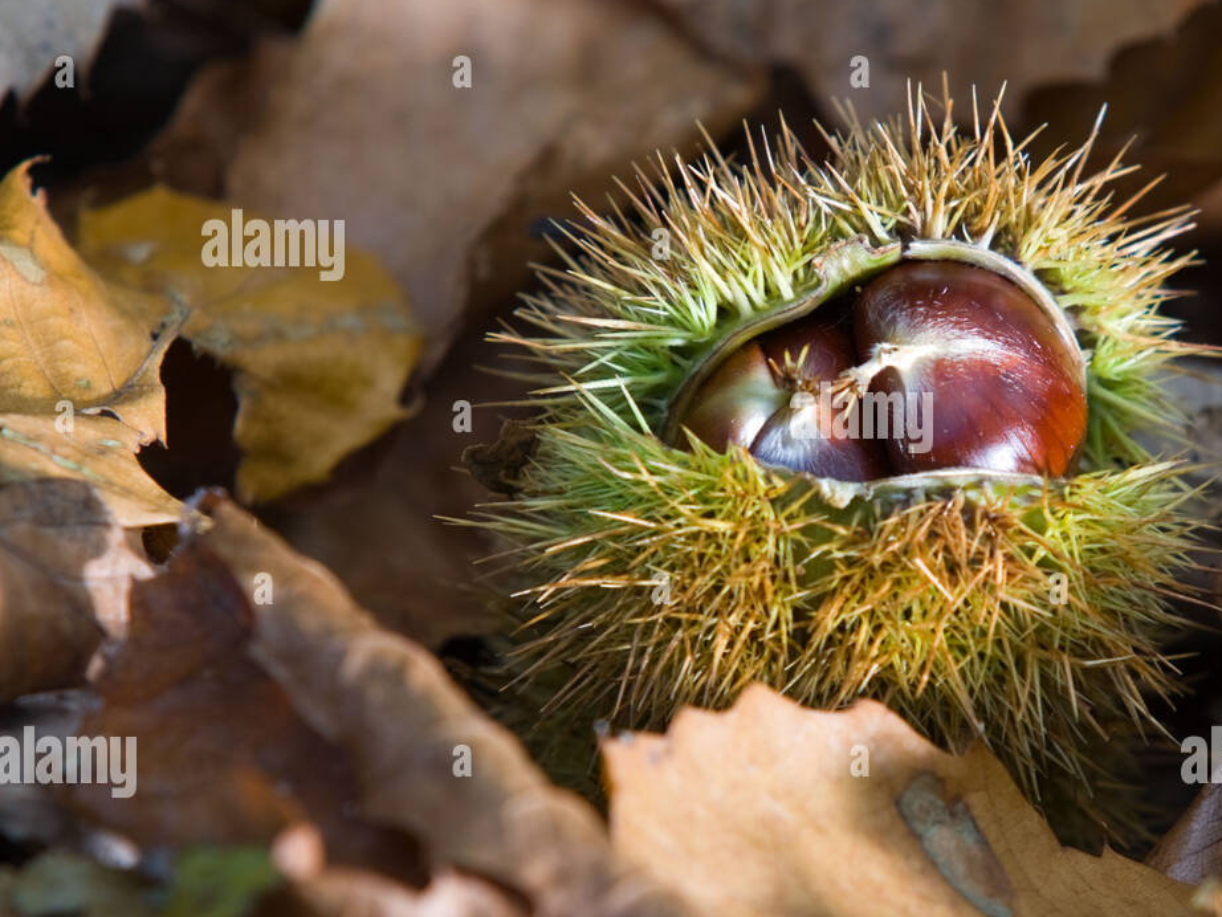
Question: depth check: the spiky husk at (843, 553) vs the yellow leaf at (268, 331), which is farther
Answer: yellow leaf

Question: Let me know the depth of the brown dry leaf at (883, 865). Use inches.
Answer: 7.0

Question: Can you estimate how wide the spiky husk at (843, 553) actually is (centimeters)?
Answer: 6.0

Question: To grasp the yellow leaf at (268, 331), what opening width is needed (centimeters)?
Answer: 3.9

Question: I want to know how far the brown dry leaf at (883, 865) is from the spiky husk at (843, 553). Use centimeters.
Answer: 2.7

